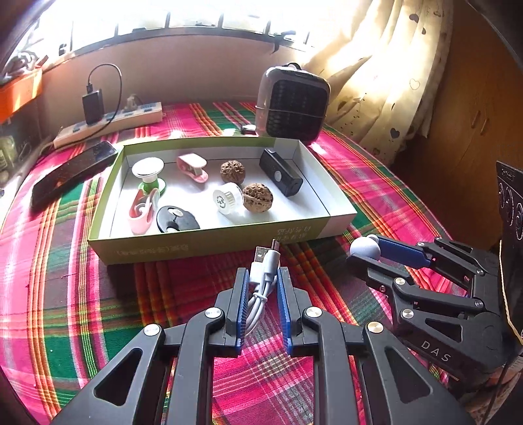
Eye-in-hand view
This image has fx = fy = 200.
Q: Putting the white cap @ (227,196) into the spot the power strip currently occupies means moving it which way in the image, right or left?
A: left
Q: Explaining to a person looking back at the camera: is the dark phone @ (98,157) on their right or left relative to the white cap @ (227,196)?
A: right
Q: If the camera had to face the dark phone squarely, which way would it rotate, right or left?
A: left
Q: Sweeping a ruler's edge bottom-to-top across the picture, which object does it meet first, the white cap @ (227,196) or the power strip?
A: the white cap
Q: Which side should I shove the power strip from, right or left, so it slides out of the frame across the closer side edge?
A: right
